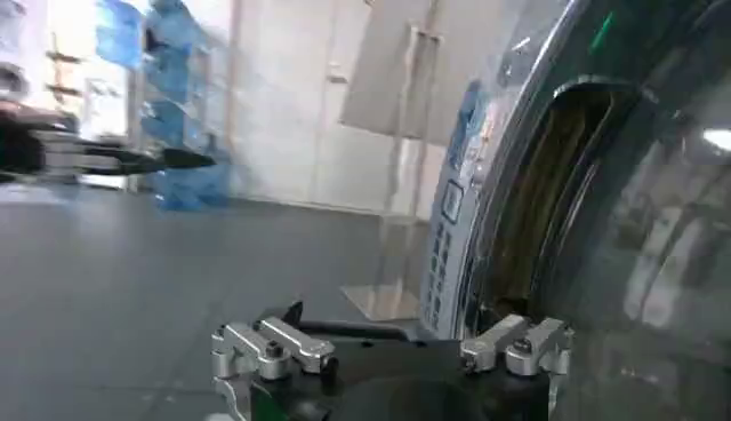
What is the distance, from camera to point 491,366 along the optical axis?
13.1 cm

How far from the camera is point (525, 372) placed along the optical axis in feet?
0.422
